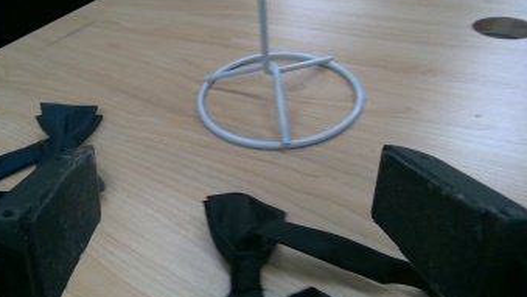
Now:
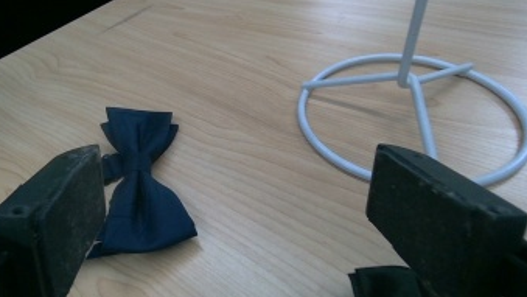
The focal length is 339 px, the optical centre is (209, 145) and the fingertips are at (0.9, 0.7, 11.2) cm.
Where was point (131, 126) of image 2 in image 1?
[60, 117]
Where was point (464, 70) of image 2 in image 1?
[325, 61]
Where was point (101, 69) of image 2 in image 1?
[44, 76]
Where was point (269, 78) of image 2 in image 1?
[181, 76]
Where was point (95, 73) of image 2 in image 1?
[38, 80]
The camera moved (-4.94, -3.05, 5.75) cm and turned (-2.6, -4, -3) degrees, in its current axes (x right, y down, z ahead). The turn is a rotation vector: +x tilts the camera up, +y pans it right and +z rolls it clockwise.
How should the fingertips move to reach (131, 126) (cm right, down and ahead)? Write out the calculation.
Same point in image 1: (60, 117)
Lens distortion: small
Without the rotation = (60, 117) rotated by (2.6, 4, 3) degrees = (89, 95)
Disparity in x = 89 − 131 = -42 px
Pixels from centre = 89 − 209 = -120 px
Depth = (focal length × move right − pixels from centre × move ahead) ÷ disparity = (339 × (-4.94) − (-120) × 5.75) ÷ (-42) = (-1674.66 − (-690)) ÷ (-42) = -984.66 ÷ (-42) = 23.4 cm
Right of the camera = (x − centre x) × depth ÷ focal length = (131 − 209) × 23.4 ÷ 339 = -5.4 cm
Down from the camera = (y − centre y) × depth ÷ focal length = (126 − 145) × 23.4 ÷ 339 = -1.3 cm
From the fingertips = (right, down, depth) − fingertips = (-5.4, -1.3, 23.4) − (0.9, 0.7, 11.2) = (-6.3, -2.0, 12.2) cm
Is that point where the fingertips would close? no
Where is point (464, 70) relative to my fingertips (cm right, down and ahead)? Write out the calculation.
Same point in image 1: (325, 61)
Lens distortion: small
Without the rotation = (325, 61) rotated by (2.6, 4, 3) degrees = (359, 49)
Disparity in x = 359 − 464 = -105 px
Pixels from centre = 359 − 209 = 150 px
Depth = (focal length × move right − pixels from centre × move ahead) ÷ disparity = (339 × (-4.94) − 150 × 5.75) ÷ (-105) = (-1674.66 − 862.5) ÷ (-105) = -2537.16 ÷ (-105) = 24.2 cm
Right of the camera ≈ 18.4 cm
Down from the camera ≈ -5.4 cm
From the fingertips = (right, down, depth) − fingertips = (18.4, -5.4, 24.2) − (0.9, 0.7, 11.2) = (17.5, -6.1, 13.0) cm
Is that point where the fingertips would close? no
